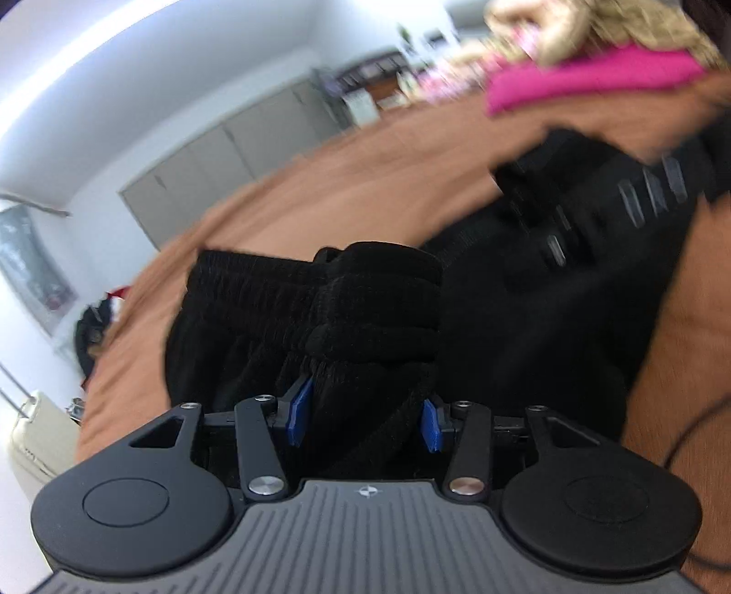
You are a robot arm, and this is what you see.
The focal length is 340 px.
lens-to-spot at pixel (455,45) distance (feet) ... 5
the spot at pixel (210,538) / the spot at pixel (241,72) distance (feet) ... 11
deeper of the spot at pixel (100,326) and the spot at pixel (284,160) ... spot at pixel (284,160)
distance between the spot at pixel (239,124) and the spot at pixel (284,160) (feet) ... 2
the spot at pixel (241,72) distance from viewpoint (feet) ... 8
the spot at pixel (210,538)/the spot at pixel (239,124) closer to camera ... spot at pixel (210,538)
